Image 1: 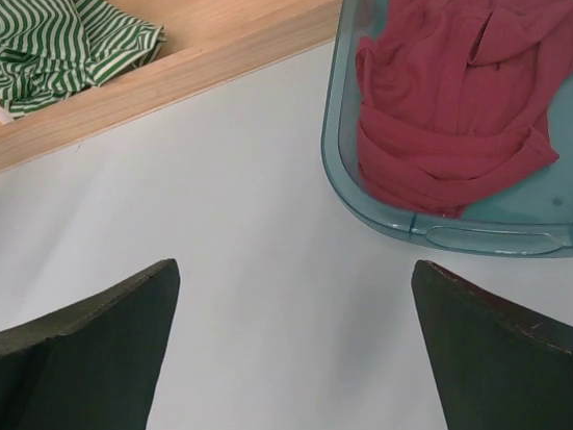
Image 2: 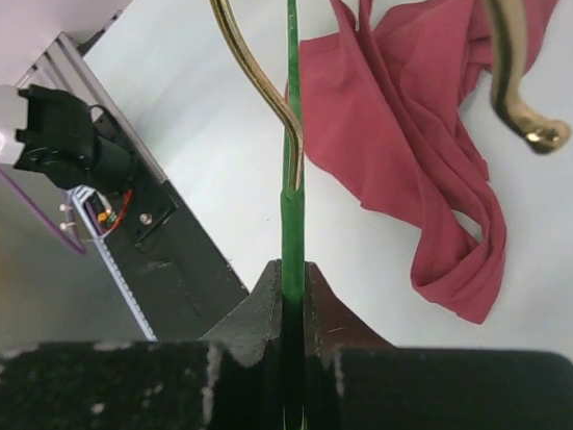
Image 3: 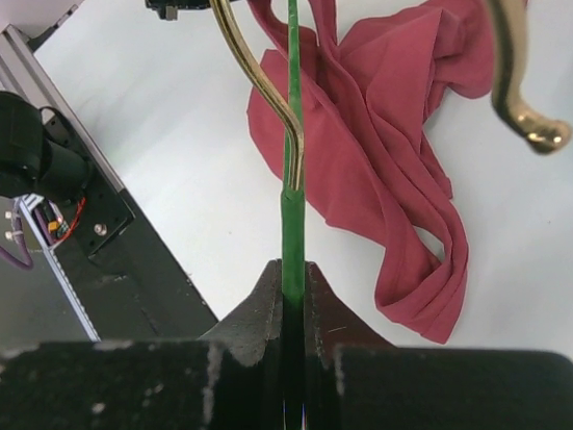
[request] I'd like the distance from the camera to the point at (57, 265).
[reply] 487 mm
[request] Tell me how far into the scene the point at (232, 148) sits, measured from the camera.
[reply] 454 mm
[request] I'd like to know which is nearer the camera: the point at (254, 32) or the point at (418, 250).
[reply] the point at (418, 250)
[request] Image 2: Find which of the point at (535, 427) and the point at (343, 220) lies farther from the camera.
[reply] the point at (343, 220)
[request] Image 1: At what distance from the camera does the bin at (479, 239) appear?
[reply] 263 mm
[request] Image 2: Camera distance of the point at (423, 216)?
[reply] 347 mm
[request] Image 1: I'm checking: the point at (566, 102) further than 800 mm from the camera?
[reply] no
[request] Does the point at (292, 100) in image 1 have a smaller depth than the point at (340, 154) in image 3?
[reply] no
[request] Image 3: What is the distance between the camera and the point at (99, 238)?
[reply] 473 mm
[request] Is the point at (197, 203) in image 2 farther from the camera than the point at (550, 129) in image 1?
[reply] yes
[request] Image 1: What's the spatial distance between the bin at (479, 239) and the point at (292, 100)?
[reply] 256 mm
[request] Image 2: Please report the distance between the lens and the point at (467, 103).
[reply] 387 mm
